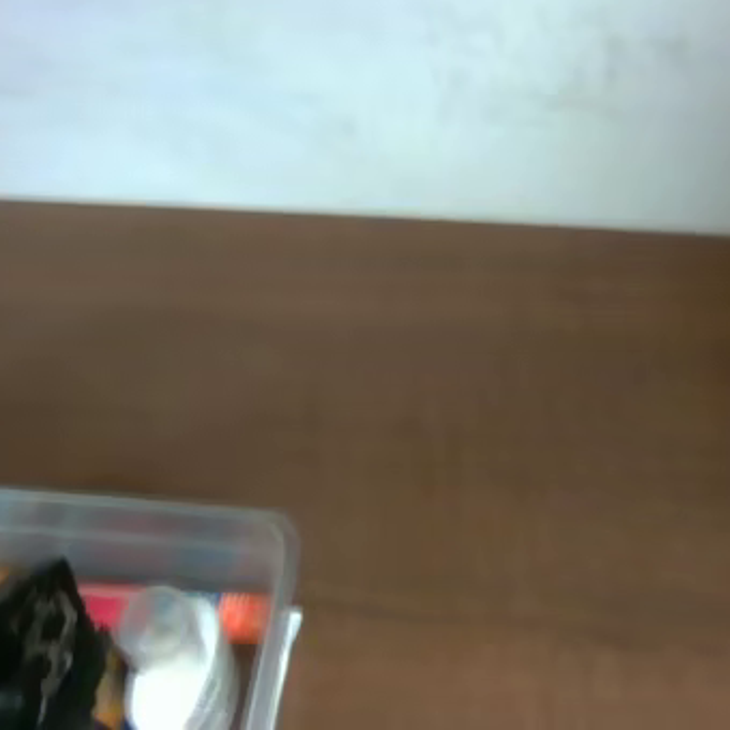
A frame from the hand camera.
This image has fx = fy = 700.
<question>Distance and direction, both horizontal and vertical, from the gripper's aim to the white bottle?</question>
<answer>left 10 cm and down 19 cm</answer>
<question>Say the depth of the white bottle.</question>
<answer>29 cm</answer>
